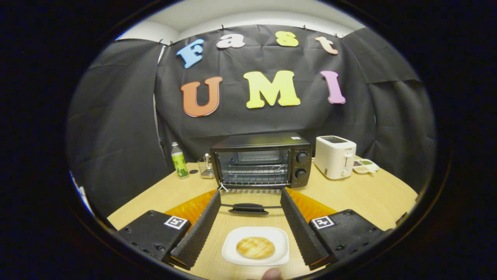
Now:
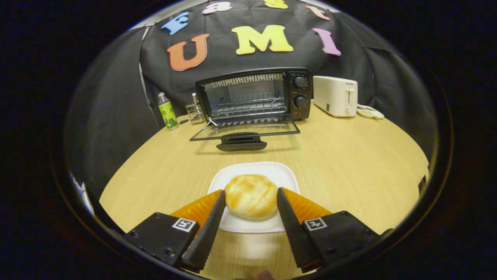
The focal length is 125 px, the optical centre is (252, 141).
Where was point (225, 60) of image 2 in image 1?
[236, 113]
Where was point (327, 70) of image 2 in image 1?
[332, 122]
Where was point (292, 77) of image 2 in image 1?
[296, 154]
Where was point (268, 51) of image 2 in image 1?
[276, 105]
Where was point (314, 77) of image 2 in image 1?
[317, 140]
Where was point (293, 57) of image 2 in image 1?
[299, 111]
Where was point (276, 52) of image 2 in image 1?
[284, 107]
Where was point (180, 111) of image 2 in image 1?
[190, 158]
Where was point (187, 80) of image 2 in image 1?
[199, 129]
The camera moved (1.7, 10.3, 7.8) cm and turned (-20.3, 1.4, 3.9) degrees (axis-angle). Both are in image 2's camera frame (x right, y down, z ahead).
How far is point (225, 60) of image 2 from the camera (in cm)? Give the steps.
Match in image 1: (236, 113)
Lens distortion: too large to triangulate
Depth ≈ 58.0 cm
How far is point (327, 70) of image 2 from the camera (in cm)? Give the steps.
Match in image 1: (332, 122)
Lens distortion: too large to triangulate
Depth ≈ 56.9 cm
